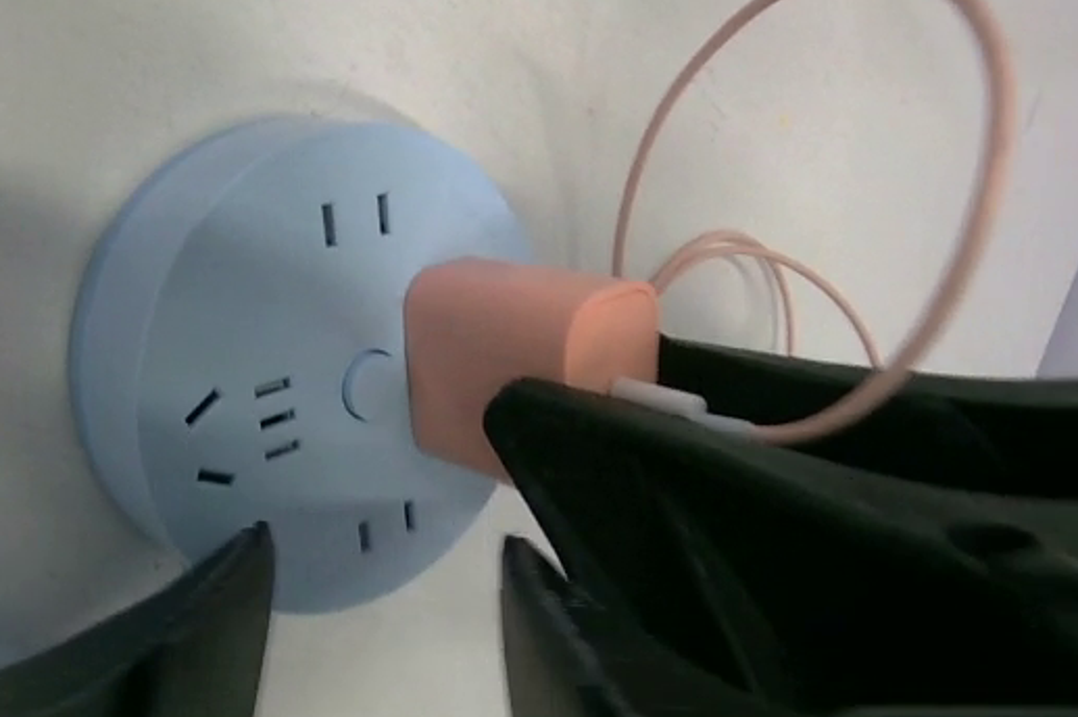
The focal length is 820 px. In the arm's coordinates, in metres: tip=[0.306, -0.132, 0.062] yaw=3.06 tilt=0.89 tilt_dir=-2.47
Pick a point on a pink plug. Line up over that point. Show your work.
Pink plug: at (488, 324)
Where the gripper would land: (309, 511)
Error right in the picture ~ 0.025 m
Error up in the picture ~ 0.039 m
Picture right, in the arm's axes = (cos(yaw), sin(yaw)) = (cos(3.06), sin(3.06)) = (-0.997, 0.082)
Picture up, in the arm's axes = (-sin(yaw), cos(yaw)) = (-0.082, -0.997)
Move = error right * picture right + error up * picture up = 0.025 * (-0.997, 0.082) + 0.039 * (-0.082, -0.997) = (-0.028, -0.037) m
New position = tip + move = (0.306, -0.132) + (-0.028, -0.037) = (0.278, -0.169) m
Length of the move = sqrt((-0.028)**2 + (-0.037)**2) = 0.046 m
Lined up already (within 0.02 m)? 0.046 >= 0.02, so no
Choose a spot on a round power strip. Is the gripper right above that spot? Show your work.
Round power strip: at (238, 365)
Where the gripper would land: (309, 511)
Error right in the picture ~ -0.014 m
Error up in the picture ~ 0.032 m
Picture right, in the arm's axes = (cos(yaw), sin(yaw)) = (cos(3.06), sin(3.06)) = (-0.997, 0.082)
Picture up, in the arm's axes = (-sin(yaw), cos(yaw)) = (-0.082, -0.997)
Move = error right * picture right + error up * picture up = -0.014 * (-0.997, 0.082) + 0.032 * (-0.082, -0.997) = (0.011, -0.033) m
New position = tip + move = (0.306, -0.132) + (0.011, -0.033) = (0.317, -0.165) m
Length of the move = sqrt(0.011**2 + (-0.033)**2) = 0.035 m
Lined up (within 0.02 m)? 0.035 >= 0.02, so no
